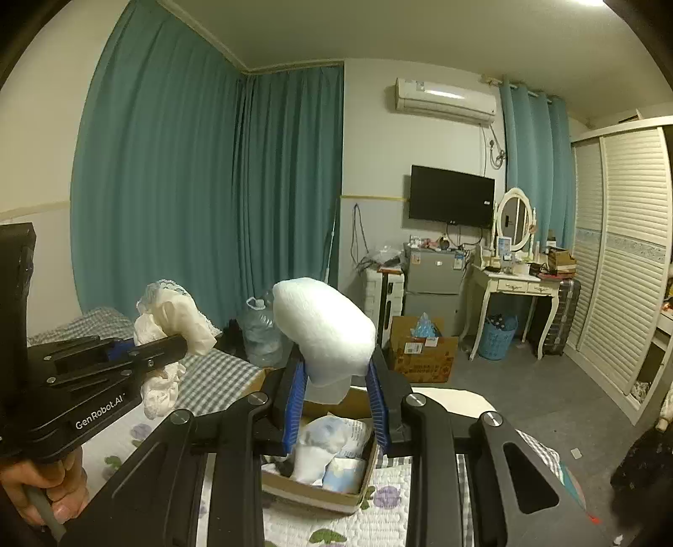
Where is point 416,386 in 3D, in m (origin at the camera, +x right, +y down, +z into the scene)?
(0.511, 0.655, 1.485)

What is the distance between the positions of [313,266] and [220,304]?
84.1cm

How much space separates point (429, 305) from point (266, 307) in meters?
1.118

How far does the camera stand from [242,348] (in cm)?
183.9

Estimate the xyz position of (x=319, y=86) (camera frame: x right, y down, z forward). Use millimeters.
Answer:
(-141, -1715, 1801)

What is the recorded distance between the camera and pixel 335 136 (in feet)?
6.276

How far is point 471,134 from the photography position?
1.700 meters

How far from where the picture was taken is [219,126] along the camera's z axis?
1.622 metres

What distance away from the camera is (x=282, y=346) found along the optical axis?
67.80 inches

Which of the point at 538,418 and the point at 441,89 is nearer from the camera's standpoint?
the point at 538,418

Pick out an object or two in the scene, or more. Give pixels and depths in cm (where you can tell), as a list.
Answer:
- floor (471, 382): 149.0 cm
- wardrobe (623, 274)
- open cardboard box (311, 492): 24.0 cm
- white soft wad (326, 326): 11.9 cm
- dressing table (509, 290): 156.3 cm

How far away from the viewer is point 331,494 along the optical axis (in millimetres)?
236

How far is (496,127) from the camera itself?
5.388 ft

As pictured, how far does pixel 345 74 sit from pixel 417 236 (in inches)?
62.36

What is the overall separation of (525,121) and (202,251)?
2902 mm

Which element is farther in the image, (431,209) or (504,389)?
(431,209)

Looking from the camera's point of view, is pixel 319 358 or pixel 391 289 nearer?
pixel 319 358

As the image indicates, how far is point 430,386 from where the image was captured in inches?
57.89
